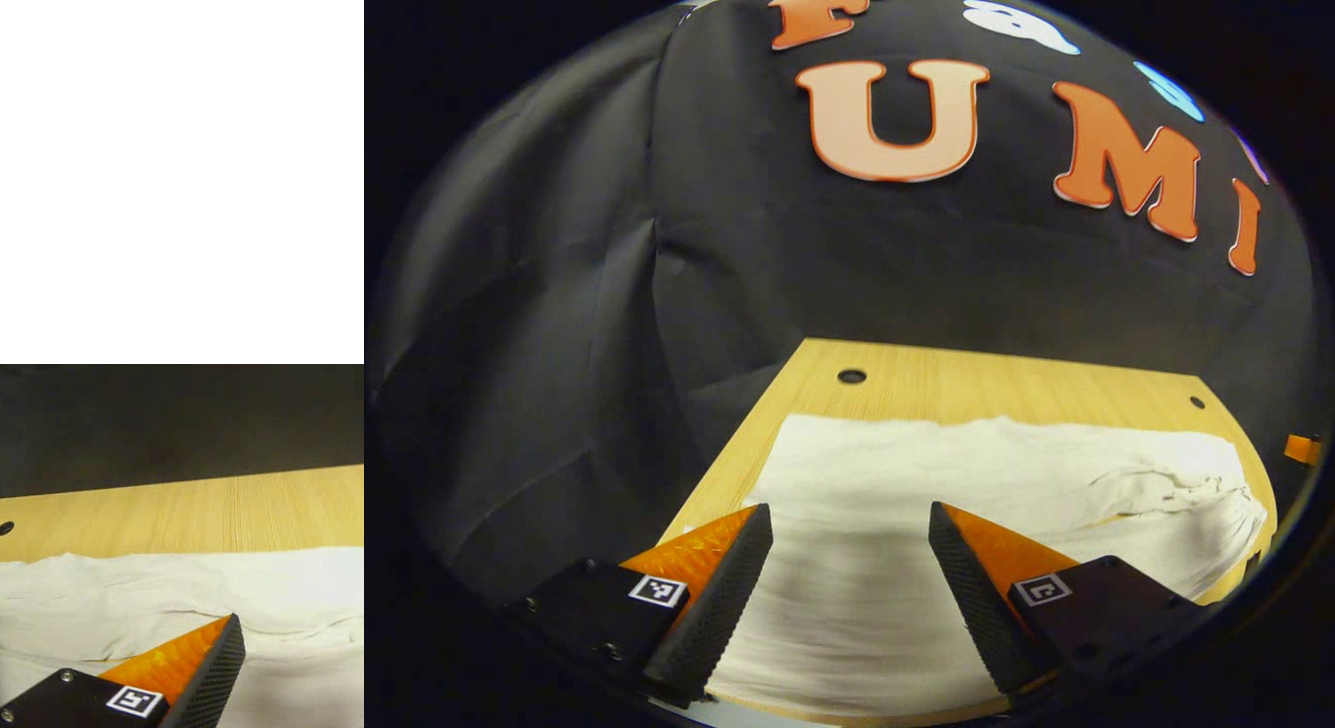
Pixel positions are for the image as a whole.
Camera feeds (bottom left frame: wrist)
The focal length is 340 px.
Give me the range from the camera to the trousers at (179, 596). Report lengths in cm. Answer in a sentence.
The trousers at (179, 596) lies at roughly 41.1 centimetres from the camera.
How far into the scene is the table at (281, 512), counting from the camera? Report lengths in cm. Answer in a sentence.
The distance between the lens and the table at (281, 512) is 51.6 centimetres.
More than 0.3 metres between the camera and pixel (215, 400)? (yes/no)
yes
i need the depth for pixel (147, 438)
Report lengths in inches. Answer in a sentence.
From the lens, pixel (147, 438) is about 22.9 inches away.
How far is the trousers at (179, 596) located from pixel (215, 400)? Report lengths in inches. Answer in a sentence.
distance from the trousers at (179, 596) to pixel (215, 400) is roughly 14.2 inches
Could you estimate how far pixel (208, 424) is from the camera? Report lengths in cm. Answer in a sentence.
From where the picture was taken, pixel (208, 424) is about 54.5 centimetres away.
